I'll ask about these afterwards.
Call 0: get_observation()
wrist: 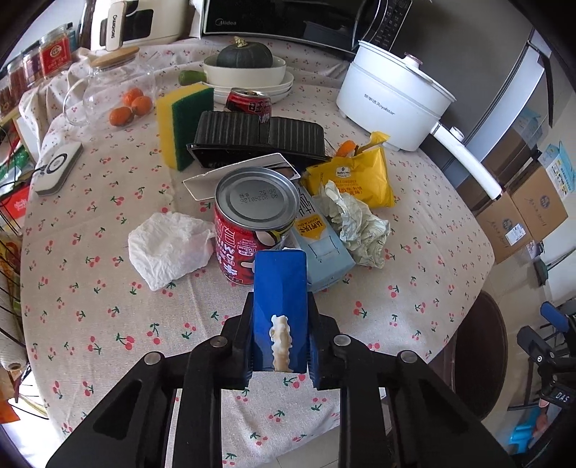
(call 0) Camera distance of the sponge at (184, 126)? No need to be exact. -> ~19 centimeters.
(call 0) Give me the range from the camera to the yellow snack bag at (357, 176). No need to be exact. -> ~25 centimeters.
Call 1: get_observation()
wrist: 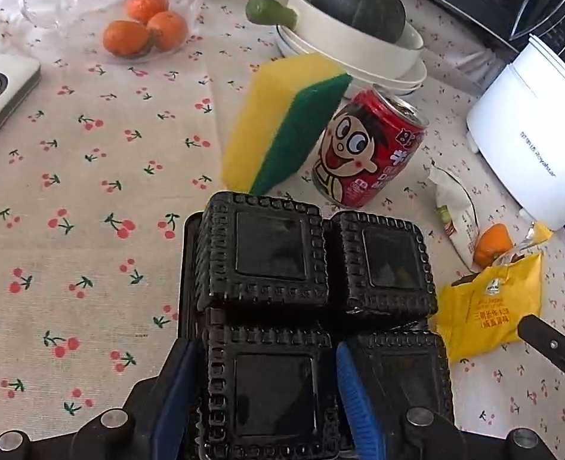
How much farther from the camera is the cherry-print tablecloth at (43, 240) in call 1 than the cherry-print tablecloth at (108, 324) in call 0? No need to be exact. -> 3 centimeters.
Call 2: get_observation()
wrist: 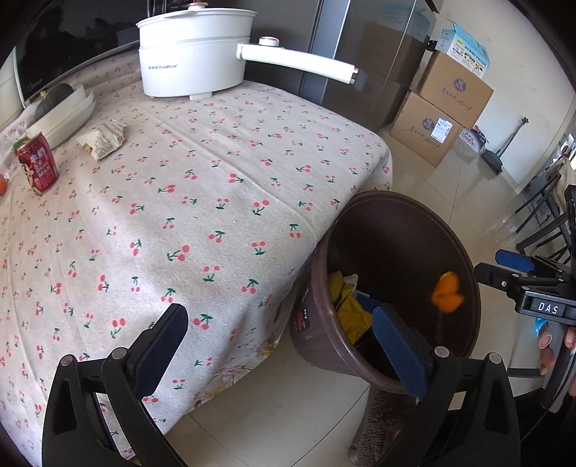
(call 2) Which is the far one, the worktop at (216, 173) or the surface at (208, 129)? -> The surface at (208, 129).
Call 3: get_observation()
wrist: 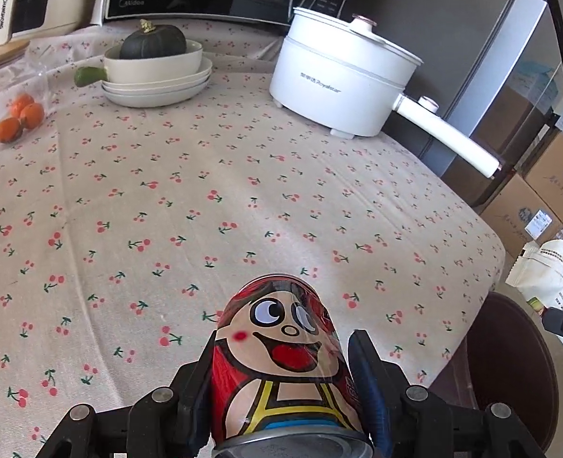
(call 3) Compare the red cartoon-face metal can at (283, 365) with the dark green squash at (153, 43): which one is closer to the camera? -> The red cartoon-face metal can.
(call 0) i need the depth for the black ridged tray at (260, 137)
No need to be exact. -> ~15 centimeters.
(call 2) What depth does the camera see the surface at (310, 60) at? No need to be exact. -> ~27 centimeters.
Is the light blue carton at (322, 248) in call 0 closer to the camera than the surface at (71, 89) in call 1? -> Yes.
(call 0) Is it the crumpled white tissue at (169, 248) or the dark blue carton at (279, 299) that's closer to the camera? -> The dark blue carton.
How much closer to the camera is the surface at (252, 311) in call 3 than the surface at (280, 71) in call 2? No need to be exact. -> 36 centimeters.
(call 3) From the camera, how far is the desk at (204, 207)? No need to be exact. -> ~26 centimeters.
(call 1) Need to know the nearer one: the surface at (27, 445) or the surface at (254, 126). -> The surface at (27, 445).
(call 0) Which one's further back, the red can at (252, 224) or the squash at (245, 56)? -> The squash.
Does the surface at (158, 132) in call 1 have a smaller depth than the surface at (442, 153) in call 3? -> Yes.
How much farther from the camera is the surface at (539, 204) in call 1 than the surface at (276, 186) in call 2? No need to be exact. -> 17 centimeters.
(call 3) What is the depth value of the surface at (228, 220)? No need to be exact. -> ~26 centimeters.
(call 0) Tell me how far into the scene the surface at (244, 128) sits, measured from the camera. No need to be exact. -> ~15 centimeters.
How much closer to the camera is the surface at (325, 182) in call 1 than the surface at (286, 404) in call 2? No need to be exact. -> 10 centimeters.
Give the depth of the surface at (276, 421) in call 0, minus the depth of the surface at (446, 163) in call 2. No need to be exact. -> -101 centimeters.
